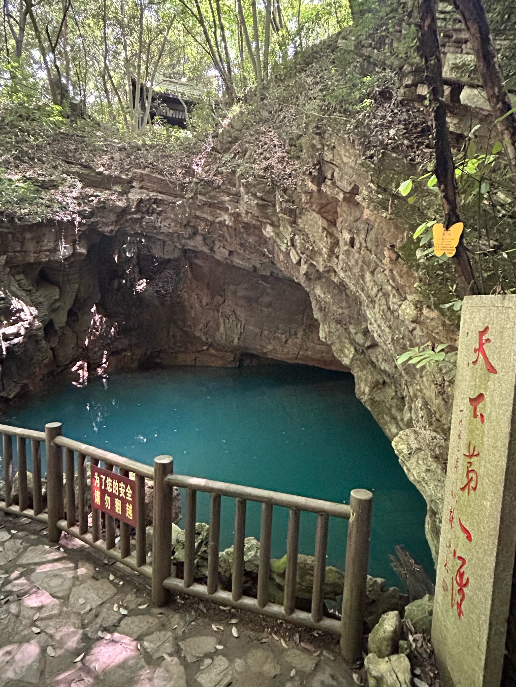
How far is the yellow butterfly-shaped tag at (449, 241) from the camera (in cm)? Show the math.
Opposite edges: (440, 223), (440, 256)
Real size ~ 18.1 cm
Apparent size = 256 - 223 = 33 px
Focal length ~ 390 px
Distance = focal length * real size / apparent size = 390 * 18.1 / 33 = 213.9 cm
